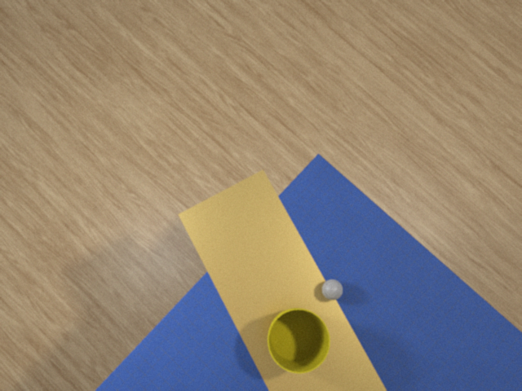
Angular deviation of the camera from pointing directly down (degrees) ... 11 deg
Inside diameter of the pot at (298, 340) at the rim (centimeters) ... 11 centimetres
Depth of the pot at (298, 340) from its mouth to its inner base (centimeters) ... 10 centimetres
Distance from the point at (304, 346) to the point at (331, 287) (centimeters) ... 14 centimetres
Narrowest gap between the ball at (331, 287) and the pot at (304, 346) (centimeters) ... 4 centimetres
